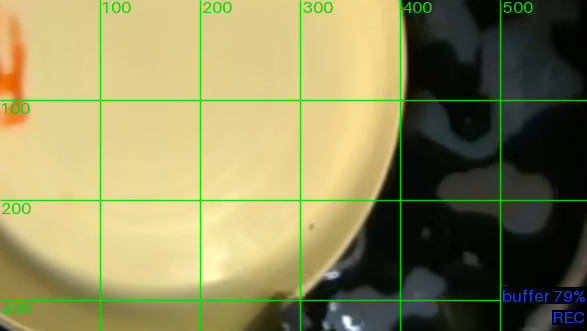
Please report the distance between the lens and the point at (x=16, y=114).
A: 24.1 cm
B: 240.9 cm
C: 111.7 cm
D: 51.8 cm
A
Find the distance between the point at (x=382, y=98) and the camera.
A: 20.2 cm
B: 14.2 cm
A
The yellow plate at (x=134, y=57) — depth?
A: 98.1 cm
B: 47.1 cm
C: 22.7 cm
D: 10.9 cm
C
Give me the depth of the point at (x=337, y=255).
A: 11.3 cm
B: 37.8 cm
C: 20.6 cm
C
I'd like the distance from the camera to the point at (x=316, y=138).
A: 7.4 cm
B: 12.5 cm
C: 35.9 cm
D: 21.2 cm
D
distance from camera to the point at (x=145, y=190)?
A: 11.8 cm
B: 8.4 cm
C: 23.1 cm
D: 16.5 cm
C
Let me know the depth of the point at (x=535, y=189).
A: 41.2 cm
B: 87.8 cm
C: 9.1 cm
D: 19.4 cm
D
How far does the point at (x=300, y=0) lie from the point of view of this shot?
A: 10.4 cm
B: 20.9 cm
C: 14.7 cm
B
